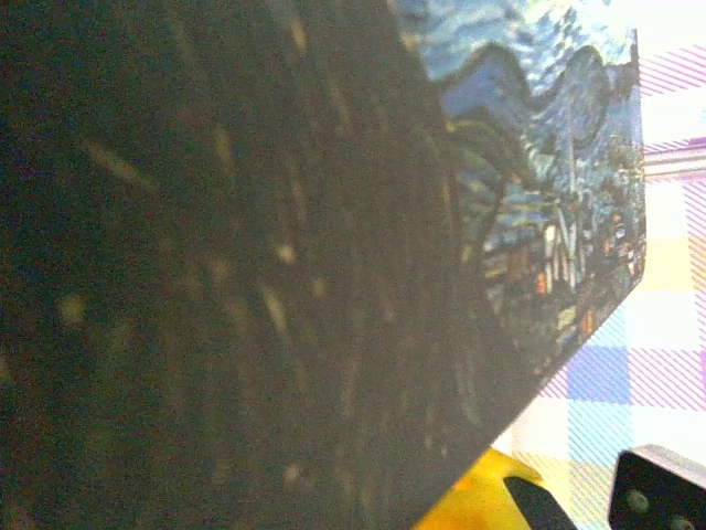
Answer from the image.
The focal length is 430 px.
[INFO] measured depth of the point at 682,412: 62 centimeters
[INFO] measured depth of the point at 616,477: 20 centimeters
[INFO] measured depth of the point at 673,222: 69 centimeters
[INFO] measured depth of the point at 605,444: 65 centimeters
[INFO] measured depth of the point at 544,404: 70 centimeters
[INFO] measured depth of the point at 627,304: 68 centimeters
